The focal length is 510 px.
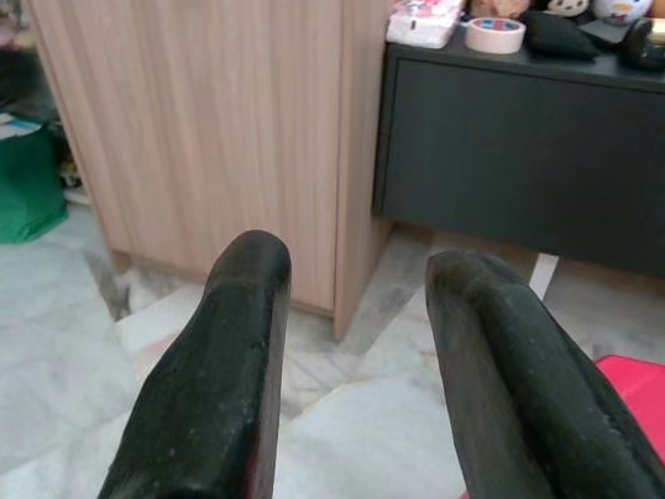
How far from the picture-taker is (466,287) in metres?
0.083

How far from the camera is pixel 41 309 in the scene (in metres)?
1.062

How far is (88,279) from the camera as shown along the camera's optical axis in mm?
1136

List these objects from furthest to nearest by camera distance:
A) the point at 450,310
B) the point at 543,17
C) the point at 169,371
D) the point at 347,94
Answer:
1. the point at 543,17
2. the point at 347,94
3. the point at 450,310
4. the point at 169,371

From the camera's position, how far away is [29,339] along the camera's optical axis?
999mm

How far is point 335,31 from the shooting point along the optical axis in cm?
65.1

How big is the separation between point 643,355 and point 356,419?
1.983 feet

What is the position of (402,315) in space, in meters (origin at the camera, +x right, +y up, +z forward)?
(0.150, -0.142, 1.083)

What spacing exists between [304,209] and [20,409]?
619mm

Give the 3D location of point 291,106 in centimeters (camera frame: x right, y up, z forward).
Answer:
(-6.2, 21.4, 74.4)

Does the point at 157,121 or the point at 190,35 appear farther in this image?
the point at 157,121

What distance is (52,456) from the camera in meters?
0.821

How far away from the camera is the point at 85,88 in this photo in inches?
33.77

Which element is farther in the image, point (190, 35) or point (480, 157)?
point (480, 157)

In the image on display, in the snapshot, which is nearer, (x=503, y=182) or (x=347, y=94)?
(x=347, y=94)

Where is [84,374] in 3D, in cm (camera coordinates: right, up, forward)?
(-46.9, -23.8, 94.1)

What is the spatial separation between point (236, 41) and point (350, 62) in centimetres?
16.9

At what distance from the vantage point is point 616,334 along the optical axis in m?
1.062

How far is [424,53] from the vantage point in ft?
2.603

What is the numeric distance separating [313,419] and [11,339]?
2.084ft

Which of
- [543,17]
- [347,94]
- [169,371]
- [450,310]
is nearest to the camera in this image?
[169,371]

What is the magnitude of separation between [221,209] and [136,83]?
258 millimetres

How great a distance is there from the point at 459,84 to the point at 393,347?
0.519 meters
